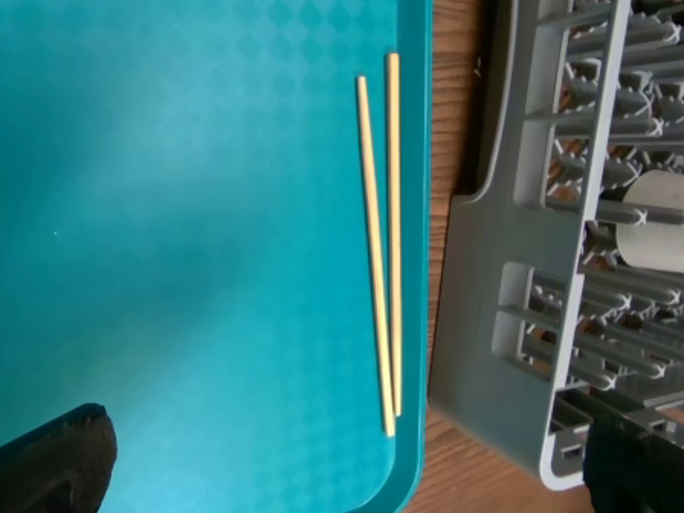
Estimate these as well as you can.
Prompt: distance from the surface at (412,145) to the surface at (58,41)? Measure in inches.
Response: Roughly 7.6 in

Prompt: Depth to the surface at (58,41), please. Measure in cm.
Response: Roughly 22.5 cm

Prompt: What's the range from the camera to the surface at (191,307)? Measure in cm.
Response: Roughly 27.4 cm

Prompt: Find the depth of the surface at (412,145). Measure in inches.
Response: Roughly 12.0 in

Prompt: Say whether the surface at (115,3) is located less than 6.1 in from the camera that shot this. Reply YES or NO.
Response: NO

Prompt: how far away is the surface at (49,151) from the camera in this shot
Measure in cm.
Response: Roughly 23.2 cm

